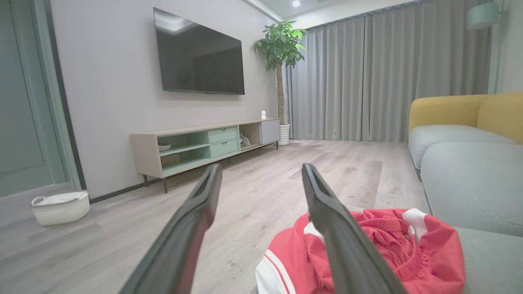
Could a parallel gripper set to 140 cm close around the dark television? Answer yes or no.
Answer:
Yes
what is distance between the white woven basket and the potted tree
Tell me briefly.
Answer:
Around 319 cm.
